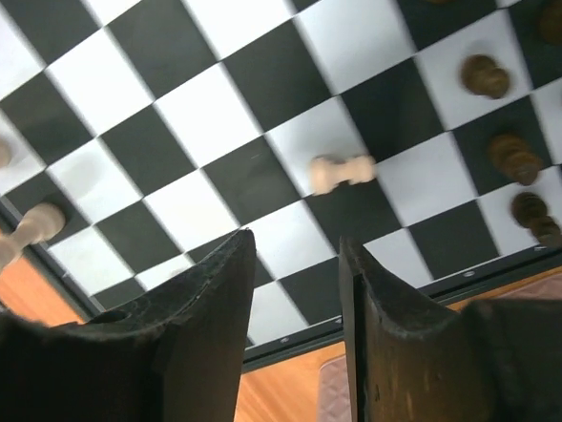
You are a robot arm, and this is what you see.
The gripper needs to line up with the board at 168,80; what side-to-side move does that take?
left by 5.6 cm
Along the approach axis, how far is the board at 168,80 ahead of the jaws?
approximately 6.8 cm
